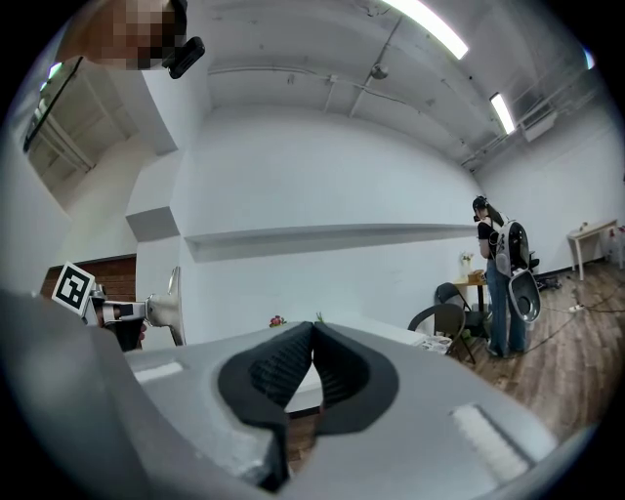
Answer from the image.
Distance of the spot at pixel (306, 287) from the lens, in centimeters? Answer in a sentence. Looking through the camera, the spot at pixel (306, 287) is about 107.0 centimeters away.
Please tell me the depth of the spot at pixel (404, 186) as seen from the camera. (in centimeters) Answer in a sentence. The z-distance from the camera to the spot at pixel (404, 186) is 141.5 centimeters.
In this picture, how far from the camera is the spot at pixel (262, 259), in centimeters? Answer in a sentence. The distance between the lens and the spot at pixel (262, 259) is 103.9 centimeters.
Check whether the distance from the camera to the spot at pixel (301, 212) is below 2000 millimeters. Yes
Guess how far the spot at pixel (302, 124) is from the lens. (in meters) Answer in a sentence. The camera is separated from the spot at pixel (302, 124) by 1.305 meters.
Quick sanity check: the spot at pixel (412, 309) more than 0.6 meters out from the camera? Yes
